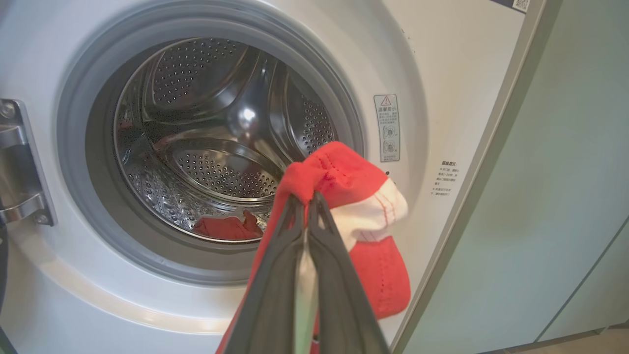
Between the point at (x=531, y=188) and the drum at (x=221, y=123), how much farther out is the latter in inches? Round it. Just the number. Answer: 10
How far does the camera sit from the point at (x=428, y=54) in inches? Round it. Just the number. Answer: 9
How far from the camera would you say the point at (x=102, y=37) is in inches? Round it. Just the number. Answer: 8
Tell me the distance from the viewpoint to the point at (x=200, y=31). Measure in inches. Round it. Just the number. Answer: 8
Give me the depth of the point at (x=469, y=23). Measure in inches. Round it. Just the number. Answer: 9
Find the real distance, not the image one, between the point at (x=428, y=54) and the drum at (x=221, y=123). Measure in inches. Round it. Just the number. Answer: 19
